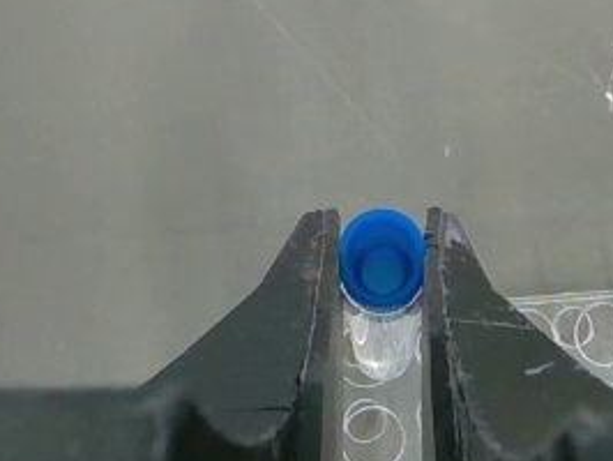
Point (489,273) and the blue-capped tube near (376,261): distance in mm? 122 mm
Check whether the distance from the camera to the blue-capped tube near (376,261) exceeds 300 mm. no
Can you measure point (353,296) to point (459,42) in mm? 139 mm
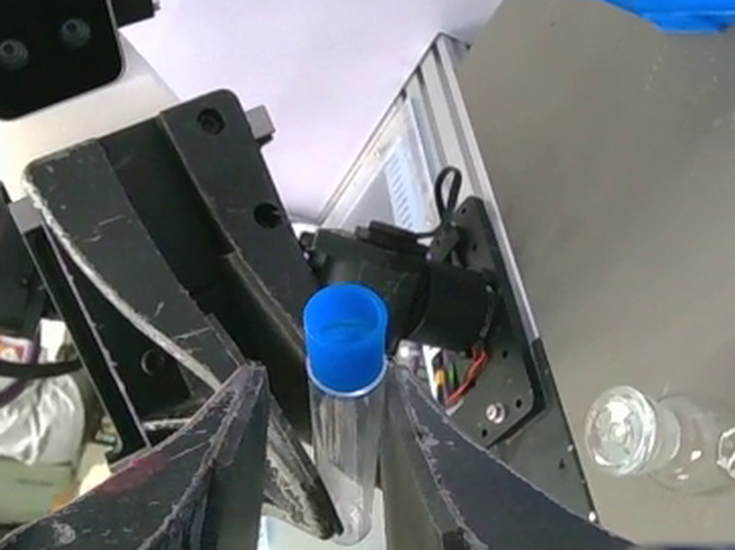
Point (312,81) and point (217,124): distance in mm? 588 mm
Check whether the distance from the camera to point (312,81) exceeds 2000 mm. no
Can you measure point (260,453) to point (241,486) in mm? 21 mm
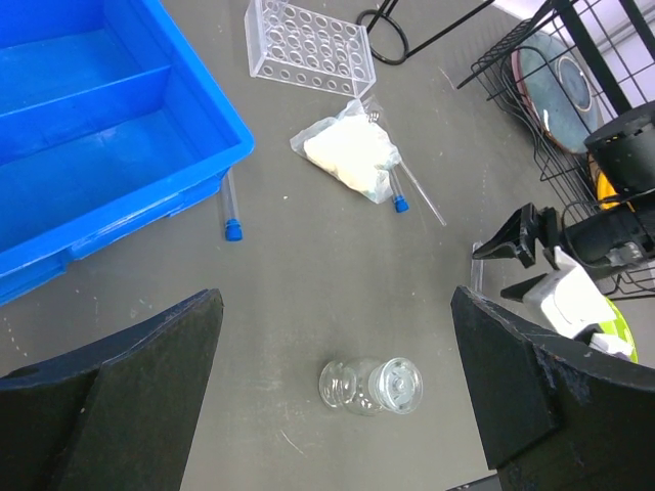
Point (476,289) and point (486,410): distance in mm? 383 mm
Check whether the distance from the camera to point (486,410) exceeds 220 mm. no
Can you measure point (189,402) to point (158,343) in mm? 31 mm
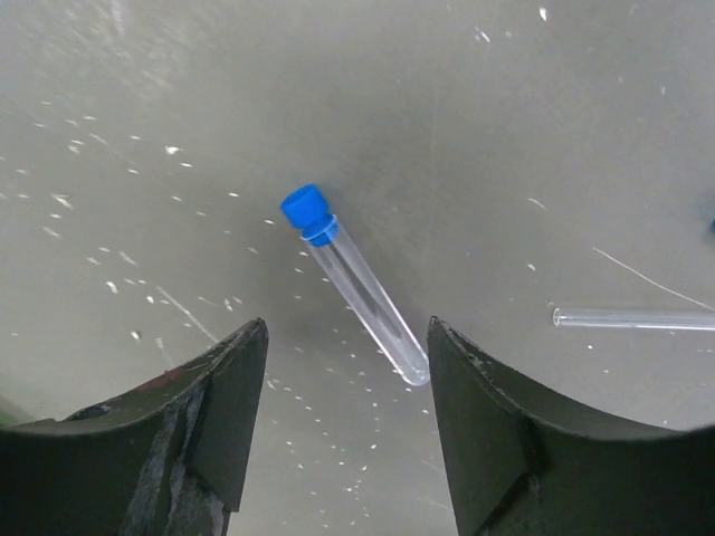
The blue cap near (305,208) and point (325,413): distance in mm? 99 mm
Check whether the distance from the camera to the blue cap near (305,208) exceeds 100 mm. yes
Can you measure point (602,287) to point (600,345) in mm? 28 mm
